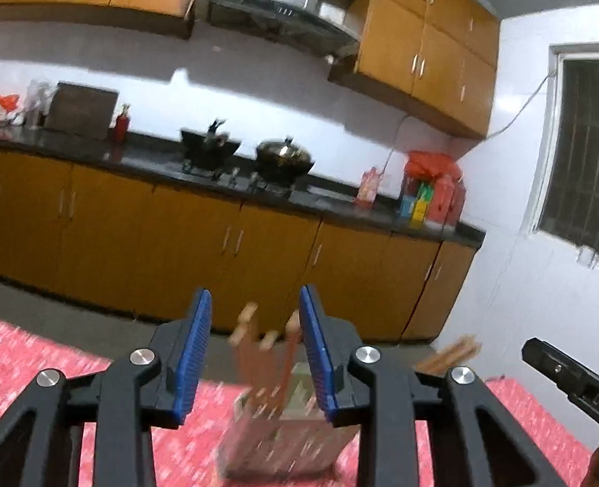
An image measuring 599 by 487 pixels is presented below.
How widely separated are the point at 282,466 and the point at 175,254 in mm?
1188

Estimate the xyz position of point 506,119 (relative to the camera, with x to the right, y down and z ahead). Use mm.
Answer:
(1445, -785, 1743)

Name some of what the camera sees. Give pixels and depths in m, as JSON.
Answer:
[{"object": "perforated metal utensil holder", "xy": [283, 436], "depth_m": 0.269}]

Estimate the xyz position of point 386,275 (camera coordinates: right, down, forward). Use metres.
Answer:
(0.477, 0.177, 1.726)

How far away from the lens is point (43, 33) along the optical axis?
1168 millimetres

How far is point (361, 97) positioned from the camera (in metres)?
1.93

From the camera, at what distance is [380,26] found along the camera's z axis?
145.7 cm

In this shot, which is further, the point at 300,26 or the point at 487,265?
the point at 487,265

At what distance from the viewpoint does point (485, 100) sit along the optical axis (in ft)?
5.98

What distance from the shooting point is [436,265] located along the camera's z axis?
1827 millimetres

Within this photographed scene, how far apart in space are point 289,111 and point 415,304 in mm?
1407

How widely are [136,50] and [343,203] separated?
1503 millimetres

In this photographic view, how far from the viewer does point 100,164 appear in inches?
43.64

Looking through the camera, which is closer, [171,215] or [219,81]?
[171,215]

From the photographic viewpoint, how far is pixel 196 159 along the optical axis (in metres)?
1.45

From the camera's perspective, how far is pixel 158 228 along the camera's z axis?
127.7 cm

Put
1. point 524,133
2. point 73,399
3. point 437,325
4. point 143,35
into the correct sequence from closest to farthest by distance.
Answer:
point 73,399
point 143,35
point 524,133
point 437,325

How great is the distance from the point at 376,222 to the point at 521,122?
1.26 metres
